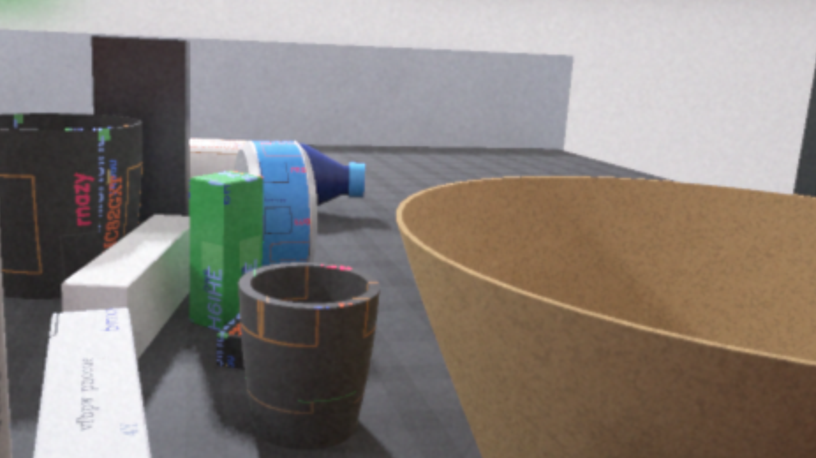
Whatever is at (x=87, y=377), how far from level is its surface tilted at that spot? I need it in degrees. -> 0 deg
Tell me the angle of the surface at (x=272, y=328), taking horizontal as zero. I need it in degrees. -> 87 deg
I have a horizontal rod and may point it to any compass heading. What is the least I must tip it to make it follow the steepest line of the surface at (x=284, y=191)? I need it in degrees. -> 60 deg
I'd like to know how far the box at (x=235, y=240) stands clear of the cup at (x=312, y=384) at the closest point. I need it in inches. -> 2.6 in
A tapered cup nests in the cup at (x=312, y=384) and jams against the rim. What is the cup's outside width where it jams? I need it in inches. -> 1.7 in
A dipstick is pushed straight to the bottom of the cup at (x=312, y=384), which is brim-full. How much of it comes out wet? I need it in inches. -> 2.0 in
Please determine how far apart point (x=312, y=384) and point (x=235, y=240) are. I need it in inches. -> 4.7 in
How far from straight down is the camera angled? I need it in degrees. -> 76 deg
